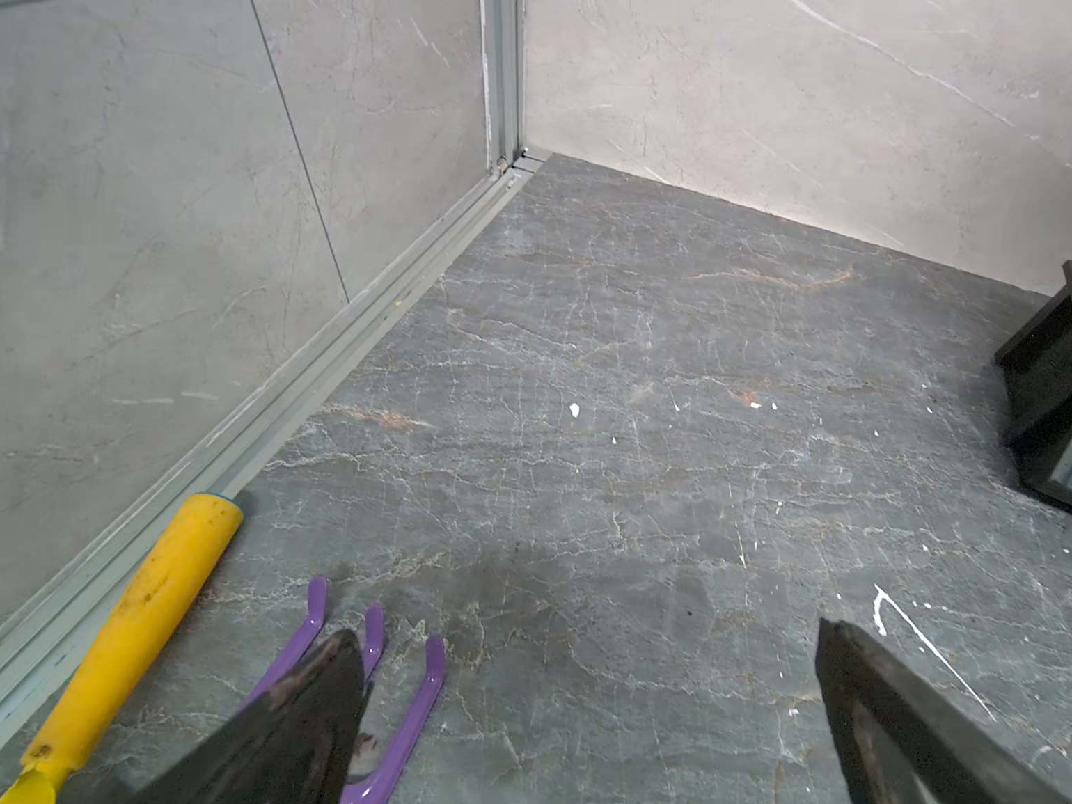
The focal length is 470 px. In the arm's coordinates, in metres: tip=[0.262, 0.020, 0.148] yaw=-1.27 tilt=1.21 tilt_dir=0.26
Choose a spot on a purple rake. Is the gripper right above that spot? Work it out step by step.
Purple rake: at (413, 723)
Spot straight below the gripper: (559, 765)
Gap right in the image ≈ -0.062 m
Gap up in the image ≈ 0.013 m
Image right, in the arm's axes = (cos(yaw), sin(yaw)) = (cos(-1.27), sin(-1.27)) = (0.296, -0.955)
Image up, in the arm's axes = (-sin(yaw), cos(yaw)) = (0.955, 0.296)
Move = gap right · image right + gap up · image up = -0.062 · (0.296, -0.955) + 0.013 · (0.955, 0.296) = (-0.006, 0.063) m
New position = tip + move = (0.262, 0.020) + (-0.006, 0.063) = (0.256, 0.083) m
Distance to move = √((-0.006)² + 0.063²) = 0.063 m
Lined up (within 0.02 m)? 0.063 ≥ 0.02, so no
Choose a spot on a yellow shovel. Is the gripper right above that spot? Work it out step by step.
Yellow shovel: at (139, 615)
Spot straight below the gripper: (559, 765)
Gap right in the image ≈ -0.173 m
Gap up in the image ≈ 0.043 m
Image right, in the arm's axes = (cos(yaw), sin(yaw)) = (cos(-1.27), sin(-1.27)) = (0.296, -0.955)
Image up, in the arm's axes = (-sin(yaw), cos(yaw)) = (0.955, 0.296)
Move = gap right · image right + gap up · image up = -0.173 · (0.296, -0.955) + 0.043 · (0.955, 0.296) = (-0.010, 0.178) m
New position = tip + move = (0.262, 0.020) + (-0.010, 0.178) = (0.252, 0.198) m
Distance to move = √((-0.010)² + 0.178²) = 0.178 m
Lined up (within 0.02 m)? 0.178 ≥ 0.02, so no
